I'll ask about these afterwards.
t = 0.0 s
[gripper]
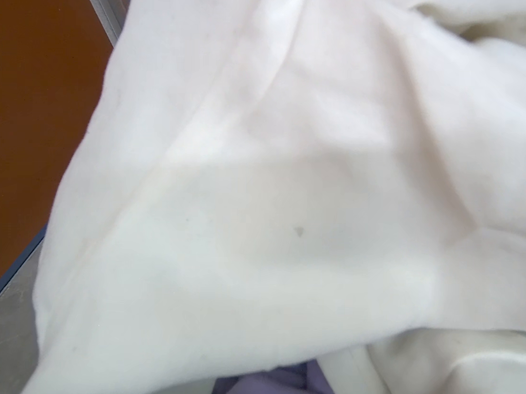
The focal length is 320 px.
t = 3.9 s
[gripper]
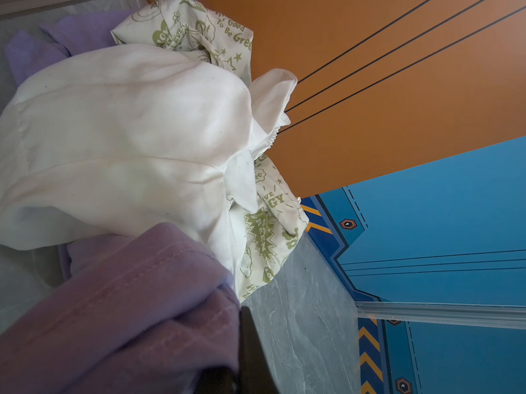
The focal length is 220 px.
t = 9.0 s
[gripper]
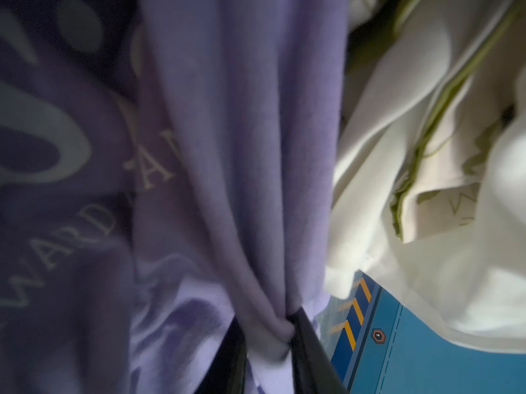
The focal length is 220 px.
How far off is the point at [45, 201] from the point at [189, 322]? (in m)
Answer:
0.074 m
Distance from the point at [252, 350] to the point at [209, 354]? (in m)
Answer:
0.045 m
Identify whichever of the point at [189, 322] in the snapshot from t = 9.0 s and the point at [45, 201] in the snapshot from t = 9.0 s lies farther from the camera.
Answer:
The point at [189, 322] in the snapshot from t = 9.0 s
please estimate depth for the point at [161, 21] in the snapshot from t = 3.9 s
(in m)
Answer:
0.277 m
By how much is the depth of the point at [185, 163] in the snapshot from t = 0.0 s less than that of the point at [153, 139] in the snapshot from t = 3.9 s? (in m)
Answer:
0.077 m
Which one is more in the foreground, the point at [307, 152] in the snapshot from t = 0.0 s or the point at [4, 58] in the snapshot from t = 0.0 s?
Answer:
The point at [307, 152] in the snapshot from t = 0.0 s
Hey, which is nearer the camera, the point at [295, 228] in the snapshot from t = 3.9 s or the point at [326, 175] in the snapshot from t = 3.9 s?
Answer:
The point at [295, 228] in the snapshot from t = 3.9 s
